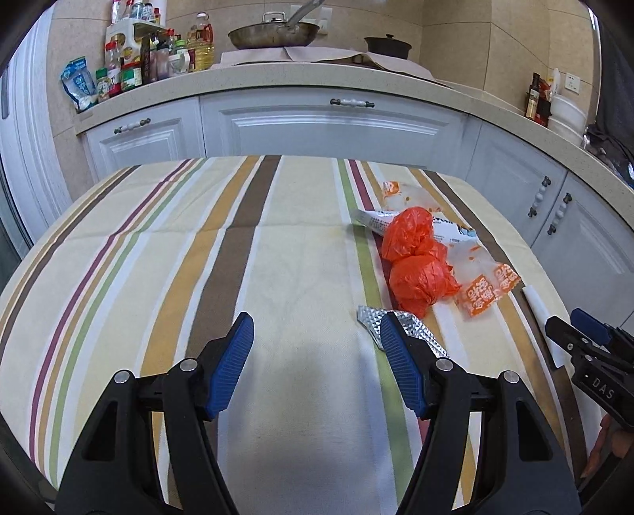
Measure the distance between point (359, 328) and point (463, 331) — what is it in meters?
0.084

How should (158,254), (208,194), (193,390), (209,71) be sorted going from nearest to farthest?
(193,390) → (158,254) → (208,194) → (209,71)

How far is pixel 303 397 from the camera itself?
124mm

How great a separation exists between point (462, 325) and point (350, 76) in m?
0.593

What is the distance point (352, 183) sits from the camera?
0.328 metres

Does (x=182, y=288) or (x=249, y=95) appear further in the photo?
(x=249, y=95)

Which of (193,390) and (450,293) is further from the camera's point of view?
(450,293)

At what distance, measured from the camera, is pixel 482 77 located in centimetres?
55.4

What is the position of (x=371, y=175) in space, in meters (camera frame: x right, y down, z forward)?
(0.080, -0.123, 0.354)

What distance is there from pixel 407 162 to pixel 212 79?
1.991 ft

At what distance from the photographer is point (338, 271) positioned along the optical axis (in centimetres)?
20.0

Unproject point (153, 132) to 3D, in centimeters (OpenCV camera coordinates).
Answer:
(-43.5, -32.6, 47.4)

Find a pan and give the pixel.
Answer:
[274, 33]

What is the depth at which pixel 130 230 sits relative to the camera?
227 millimetres

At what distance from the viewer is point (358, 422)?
0.113 m

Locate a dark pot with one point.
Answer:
(387, 44)

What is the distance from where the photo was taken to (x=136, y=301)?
6.28 inches

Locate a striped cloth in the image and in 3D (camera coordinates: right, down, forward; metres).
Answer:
[246,253], at (-0.064, -0.002, 0.210)

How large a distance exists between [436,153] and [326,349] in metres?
0.767

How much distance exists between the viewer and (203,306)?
16.5 centimetres
